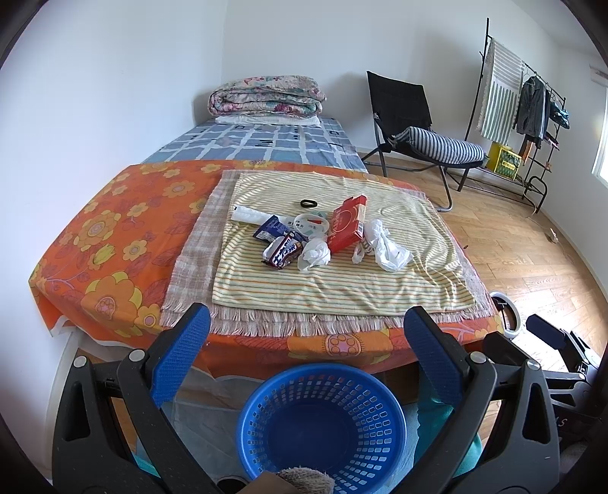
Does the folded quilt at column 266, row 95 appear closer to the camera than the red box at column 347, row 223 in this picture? no
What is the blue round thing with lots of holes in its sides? It is an empty-looking blue plastic basket.
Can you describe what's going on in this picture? A robot's gripper or a hand-held one reaches toward a bed in a bright room, where a red box, wrappers, white plastic bags and other small things lie on layered cloths. A blue basket sits in front of the bed. Behind it are a black chair and a metal rack with clothes and a towel hanging on it.
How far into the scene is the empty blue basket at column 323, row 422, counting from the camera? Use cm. about 42.5 centimeters
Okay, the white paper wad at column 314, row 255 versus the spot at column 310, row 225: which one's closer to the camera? the white paper wad
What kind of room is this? A bedroom with a wooden floor
